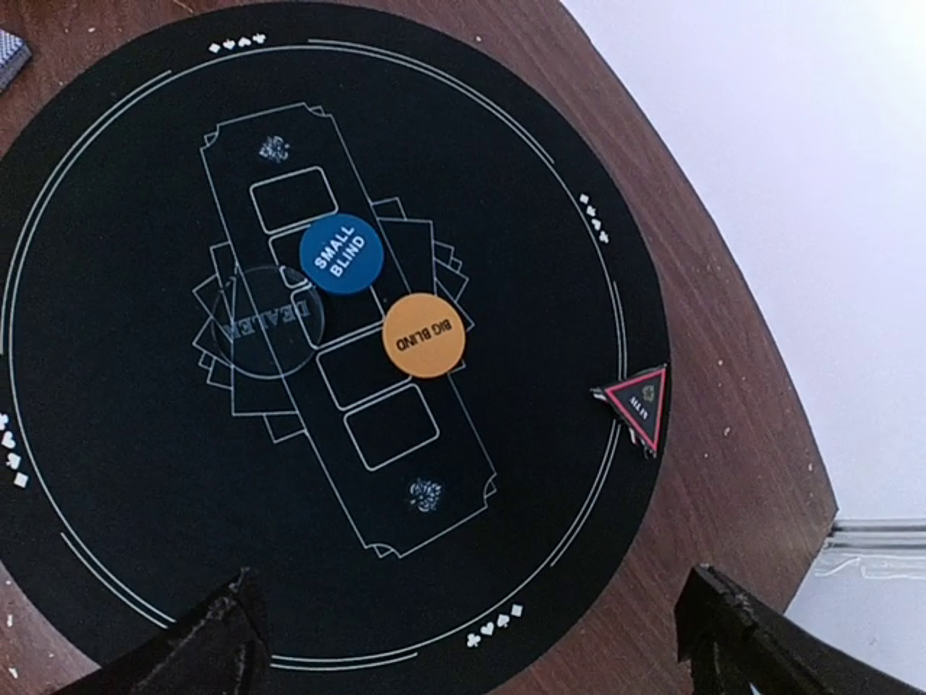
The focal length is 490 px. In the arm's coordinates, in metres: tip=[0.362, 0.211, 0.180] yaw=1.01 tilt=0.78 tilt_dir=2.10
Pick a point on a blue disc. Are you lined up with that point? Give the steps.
Blue disc: pixel (342, 254)
Where the gripper would land, going straight down: (344, 525)
Error right in the image ≈ -0.008 m
Error up in the image ≈ 0.146 m
Image right, in the arm's axes = (cos(yaw), sin(yaw)) = (cos(1.01), sin(1.01)) = (0.532, 0.847)
Image up, in the arm's axes = (-sin(yaw), cos(yaw)) = (-0.847, 0.532)
Move = error right × image right + error up × image up = -0.008 × (0.532, 0.847) + 0.146 × (-0.847, 0.532) = (-0.128, 0.071) m
New position = tip + move = (0.362, 0.211) + (-0.128, 0.071) = (0.234, 0.282) m
Length of the move = √((-0.128)² + 0.071²) = 0.146 m
Lined up (within 0.02 m)? 0.146 ≥ 0.02, so no
